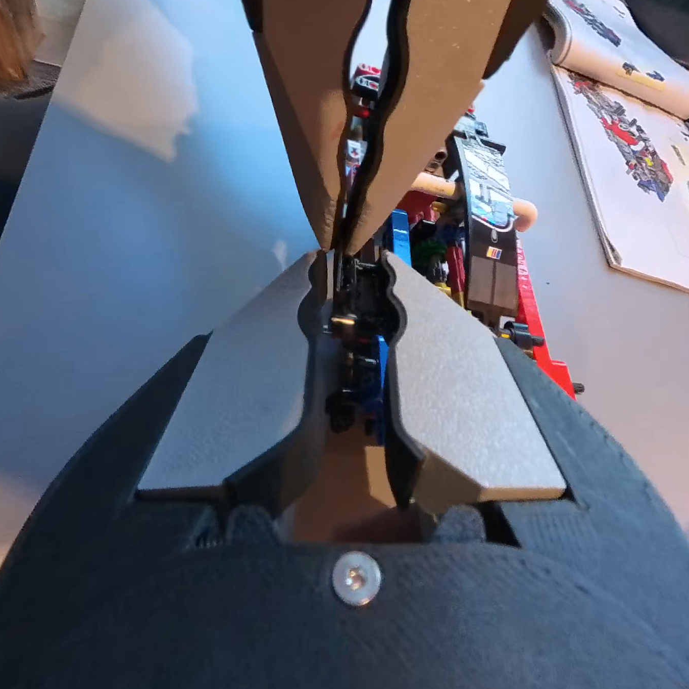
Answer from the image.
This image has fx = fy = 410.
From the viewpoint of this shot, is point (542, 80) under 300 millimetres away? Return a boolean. False
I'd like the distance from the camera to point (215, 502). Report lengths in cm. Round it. About 7 centimetres from the camera.
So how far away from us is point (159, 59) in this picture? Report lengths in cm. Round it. Its depth is about 22 centimetres.
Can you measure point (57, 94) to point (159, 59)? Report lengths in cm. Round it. I'd say 6 centimetres.
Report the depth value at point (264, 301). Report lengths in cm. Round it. About 11 centimetres from the camera.
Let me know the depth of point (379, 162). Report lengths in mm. I'd say 108 millimetres.
